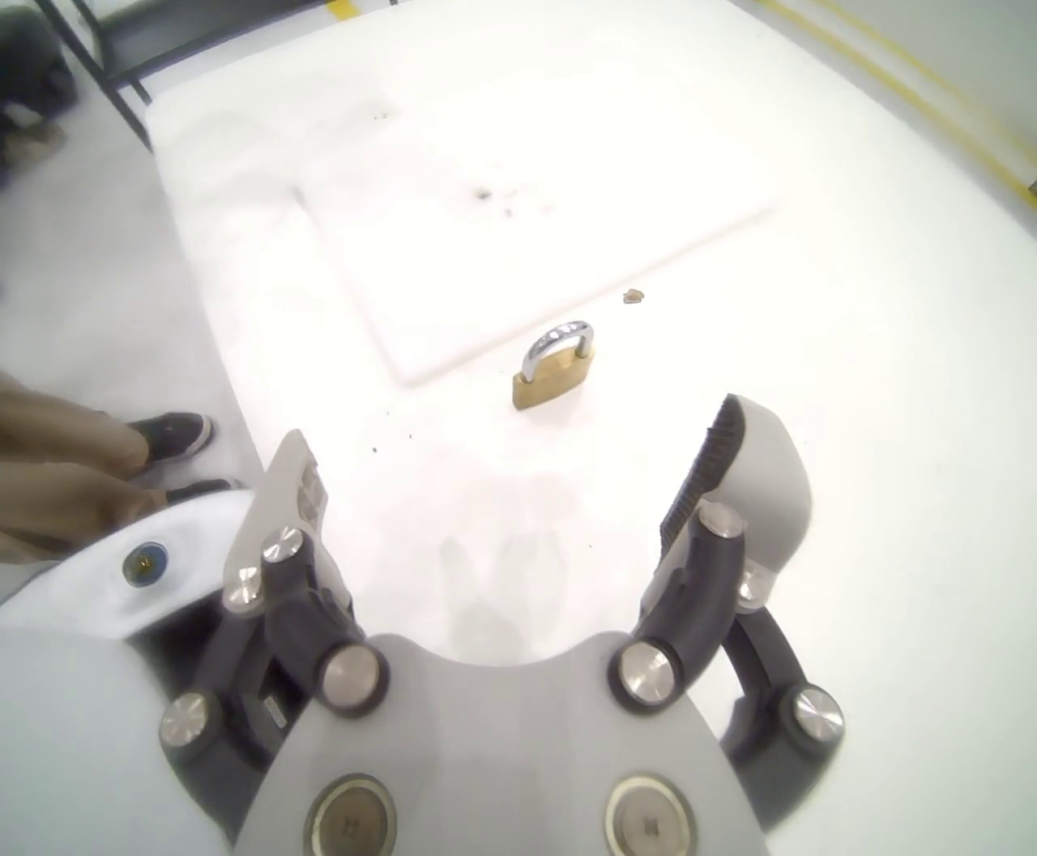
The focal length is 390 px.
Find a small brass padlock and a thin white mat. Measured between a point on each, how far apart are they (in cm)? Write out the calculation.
Small brass padlock: at (554, 374), depth ≈ 20.8 cm
Thin white mat: at (524, 177), depth ≈ 28.4 cm
Difference across the image ≈ 15.3 cm
Depth difference = 28.4 - 20.8 = 7.6 cm
Straight-line distance = sqrt(difference across the image^2 + depth difference^2) = sqrt(15.3^2 + 7.6^2) = 17.1 cm
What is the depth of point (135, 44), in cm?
66.0
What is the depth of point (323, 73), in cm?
32.7
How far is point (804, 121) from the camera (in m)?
0.315
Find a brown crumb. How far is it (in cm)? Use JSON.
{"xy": [632, 297], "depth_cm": 25.0}
